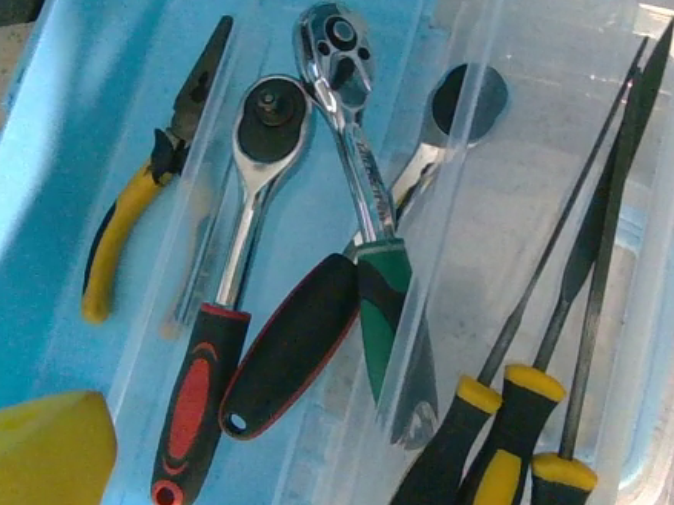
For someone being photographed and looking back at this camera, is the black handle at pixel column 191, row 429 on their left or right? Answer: right
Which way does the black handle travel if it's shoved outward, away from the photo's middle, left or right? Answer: left
